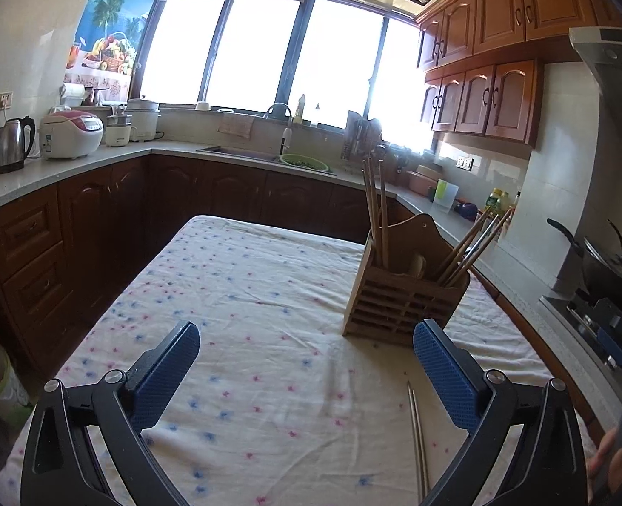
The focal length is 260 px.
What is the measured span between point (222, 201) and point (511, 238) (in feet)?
4.677

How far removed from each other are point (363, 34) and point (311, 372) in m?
2.327

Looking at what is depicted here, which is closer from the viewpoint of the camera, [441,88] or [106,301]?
[106,301]

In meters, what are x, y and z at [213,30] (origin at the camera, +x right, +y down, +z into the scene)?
(-0.778, -1.805, 1.450)

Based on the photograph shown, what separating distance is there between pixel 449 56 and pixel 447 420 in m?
1.732

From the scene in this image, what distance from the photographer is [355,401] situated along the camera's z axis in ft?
0.849

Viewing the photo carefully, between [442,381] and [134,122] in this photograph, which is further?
[134,122]

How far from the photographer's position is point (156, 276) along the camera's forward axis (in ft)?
1.197

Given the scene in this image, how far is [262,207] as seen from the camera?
1391 millimetres

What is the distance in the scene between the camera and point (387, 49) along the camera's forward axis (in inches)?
63.46

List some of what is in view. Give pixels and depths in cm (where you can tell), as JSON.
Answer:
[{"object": "slatted wooden utensil holder", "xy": [402, 303], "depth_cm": 32.6}, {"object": "sink", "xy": [249, 152]}, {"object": "flowered tablecloth", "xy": [253, 308], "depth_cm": 36.7}, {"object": "kettle", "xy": [15, 144]}]

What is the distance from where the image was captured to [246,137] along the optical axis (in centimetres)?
169.7

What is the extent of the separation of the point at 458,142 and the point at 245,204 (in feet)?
5.050

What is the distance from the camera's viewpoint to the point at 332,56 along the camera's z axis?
164.0 centimetres

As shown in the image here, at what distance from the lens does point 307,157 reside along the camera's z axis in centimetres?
164.0

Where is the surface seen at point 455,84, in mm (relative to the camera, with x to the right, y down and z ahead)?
(917, -1037, 1208)

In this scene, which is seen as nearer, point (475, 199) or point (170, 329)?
point (170, 329)

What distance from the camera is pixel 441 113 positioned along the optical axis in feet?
4.609
